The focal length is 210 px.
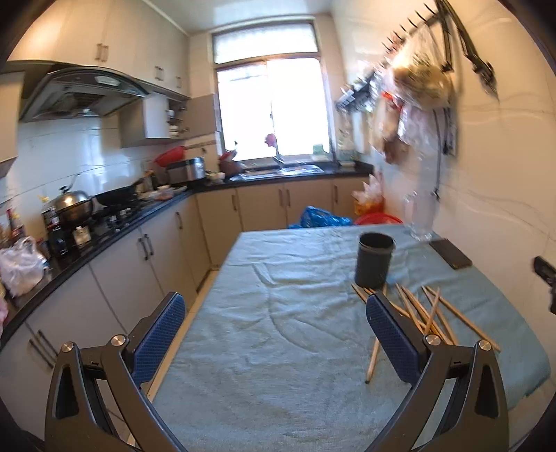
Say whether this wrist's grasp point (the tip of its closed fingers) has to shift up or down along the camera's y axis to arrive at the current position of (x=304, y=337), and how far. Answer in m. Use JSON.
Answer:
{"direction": "down", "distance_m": 0.141}

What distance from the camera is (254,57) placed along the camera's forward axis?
1688 mm

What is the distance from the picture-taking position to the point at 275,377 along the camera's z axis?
25.3cm

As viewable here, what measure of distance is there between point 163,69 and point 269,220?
1628mm

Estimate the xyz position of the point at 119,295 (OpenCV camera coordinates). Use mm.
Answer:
(-715, 290, 752)

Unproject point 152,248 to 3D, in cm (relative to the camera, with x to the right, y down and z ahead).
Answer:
(-69.6, 9.7, 105.1)

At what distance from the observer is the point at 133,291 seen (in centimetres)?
85.5

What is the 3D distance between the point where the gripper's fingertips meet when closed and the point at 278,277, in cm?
37.3

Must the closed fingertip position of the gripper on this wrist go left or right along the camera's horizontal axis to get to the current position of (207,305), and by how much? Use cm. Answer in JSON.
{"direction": "left", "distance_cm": 14.3}

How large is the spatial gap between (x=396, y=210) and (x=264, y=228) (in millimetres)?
1014

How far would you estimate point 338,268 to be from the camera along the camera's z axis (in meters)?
0.504

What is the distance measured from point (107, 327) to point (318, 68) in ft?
8.684

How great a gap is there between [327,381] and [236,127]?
226.3 cm

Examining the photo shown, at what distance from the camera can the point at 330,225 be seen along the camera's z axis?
39.95 inches

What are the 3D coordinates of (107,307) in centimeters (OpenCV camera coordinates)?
(-72.1, 32.5, 65.8)

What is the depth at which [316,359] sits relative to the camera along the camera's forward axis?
277 millimetres

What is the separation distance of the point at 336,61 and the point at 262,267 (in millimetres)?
2196

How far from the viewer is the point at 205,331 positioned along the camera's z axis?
34.3cm

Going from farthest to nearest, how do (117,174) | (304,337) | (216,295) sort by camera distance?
(117,174) > (216,295) > (304,337)

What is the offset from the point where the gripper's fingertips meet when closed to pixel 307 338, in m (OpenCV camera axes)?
(0.051, 0.141, 0.189)

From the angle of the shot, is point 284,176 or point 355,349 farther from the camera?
point 284,176

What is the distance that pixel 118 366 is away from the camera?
0.153ft

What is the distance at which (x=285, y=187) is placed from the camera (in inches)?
62.69

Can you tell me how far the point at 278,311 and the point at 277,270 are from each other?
0.146m

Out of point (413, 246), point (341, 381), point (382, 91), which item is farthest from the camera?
point (382, 91)

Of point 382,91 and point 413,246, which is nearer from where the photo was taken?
point 413,246
